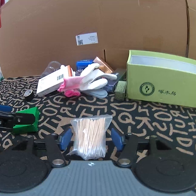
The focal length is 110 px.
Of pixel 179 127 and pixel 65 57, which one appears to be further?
pixel 65 57

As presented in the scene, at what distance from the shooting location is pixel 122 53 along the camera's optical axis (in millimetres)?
376

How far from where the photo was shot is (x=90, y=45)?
37.7 cm

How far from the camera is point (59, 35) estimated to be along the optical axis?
14.56 inches

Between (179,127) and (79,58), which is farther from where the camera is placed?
(79,58)

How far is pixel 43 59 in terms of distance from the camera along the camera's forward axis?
43.5cm

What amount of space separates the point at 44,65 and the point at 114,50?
312 millimetres

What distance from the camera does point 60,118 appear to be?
0.219 metres

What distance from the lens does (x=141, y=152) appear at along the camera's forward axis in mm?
144

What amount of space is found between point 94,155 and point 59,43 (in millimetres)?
415

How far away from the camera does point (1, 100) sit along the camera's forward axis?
0.299 meters

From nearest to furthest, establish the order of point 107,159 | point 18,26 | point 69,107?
point 107,159
point 69,107
point 18,26

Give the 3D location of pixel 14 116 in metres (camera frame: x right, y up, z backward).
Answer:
(-0.115, -0.025, -0.121)

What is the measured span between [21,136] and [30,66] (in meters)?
0.415

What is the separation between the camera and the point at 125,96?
0.896ft

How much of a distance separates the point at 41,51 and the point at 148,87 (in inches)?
17.31

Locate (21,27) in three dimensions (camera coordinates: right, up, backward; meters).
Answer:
(-0.346, 0.336, -0.352)
